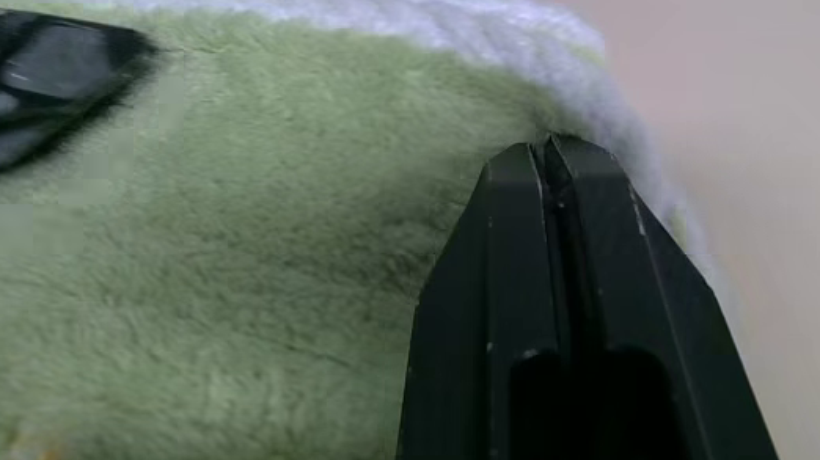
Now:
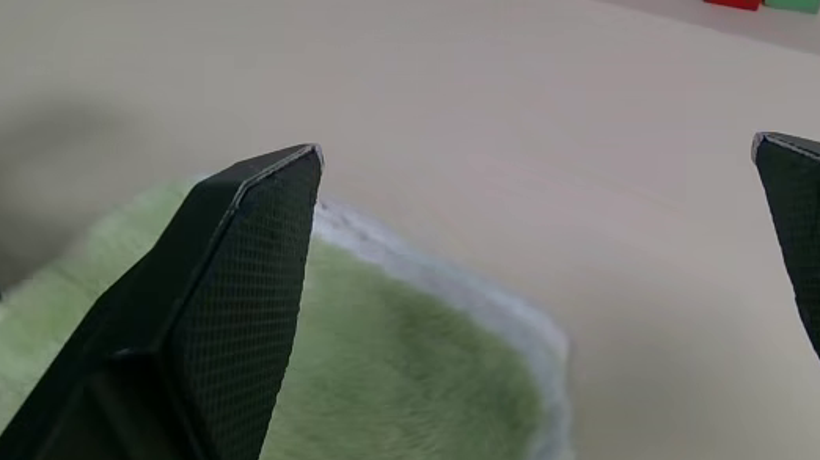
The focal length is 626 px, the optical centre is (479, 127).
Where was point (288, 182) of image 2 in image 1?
on the gripper
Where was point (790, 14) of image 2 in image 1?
out of view
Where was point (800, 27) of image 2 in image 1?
out of view
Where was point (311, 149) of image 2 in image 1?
on the gripper
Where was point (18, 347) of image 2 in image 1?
out of view
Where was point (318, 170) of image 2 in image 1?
on the gripper
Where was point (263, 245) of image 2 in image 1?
on the gripper
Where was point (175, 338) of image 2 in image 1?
on the gripper
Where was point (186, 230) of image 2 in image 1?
on the gripper
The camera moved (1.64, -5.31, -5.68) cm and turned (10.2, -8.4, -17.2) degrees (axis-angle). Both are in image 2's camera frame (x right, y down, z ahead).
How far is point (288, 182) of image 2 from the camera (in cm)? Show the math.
Same point in image 1: it moves with the camera, so can't triangulate
Depth ≈ 8.7 cm
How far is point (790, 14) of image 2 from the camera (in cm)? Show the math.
Same point in image 1: out of view, so can't triangulate
Depth ≈ 44.6 cm
